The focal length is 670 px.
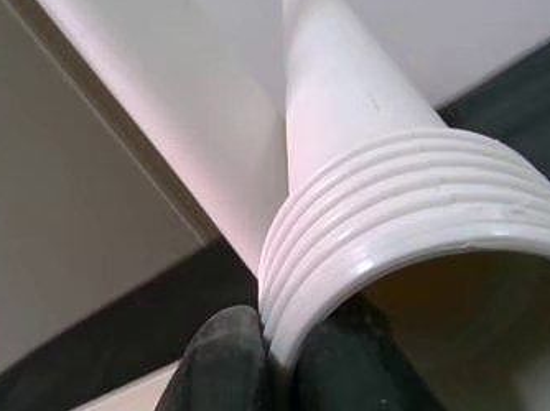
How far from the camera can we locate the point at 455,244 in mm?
75

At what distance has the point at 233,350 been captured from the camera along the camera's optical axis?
7.4 centimetres

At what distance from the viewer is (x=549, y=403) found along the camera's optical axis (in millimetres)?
94

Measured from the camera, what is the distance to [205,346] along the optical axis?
0.249 feet

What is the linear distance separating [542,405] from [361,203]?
0.04 metres

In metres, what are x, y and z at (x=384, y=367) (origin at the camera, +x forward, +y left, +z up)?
(0.069, -0.011, -0.017)

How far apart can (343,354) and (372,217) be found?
0.060ft

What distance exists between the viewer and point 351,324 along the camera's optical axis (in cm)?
7.4

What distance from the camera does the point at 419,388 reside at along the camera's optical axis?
0.07 meters

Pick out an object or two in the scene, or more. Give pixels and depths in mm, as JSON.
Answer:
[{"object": "white table leg", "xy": [466, 249], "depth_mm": 76}]

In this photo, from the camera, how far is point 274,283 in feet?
0.29

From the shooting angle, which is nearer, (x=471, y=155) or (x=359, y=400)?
(x=359, y=400)

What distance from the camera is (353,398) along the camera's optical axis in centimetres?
6.6

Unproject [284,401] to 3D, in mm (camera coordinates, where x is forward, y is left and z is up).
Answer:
(80, -1, -24)

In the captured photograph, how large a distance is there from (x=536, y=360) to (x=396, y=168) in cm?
3.6
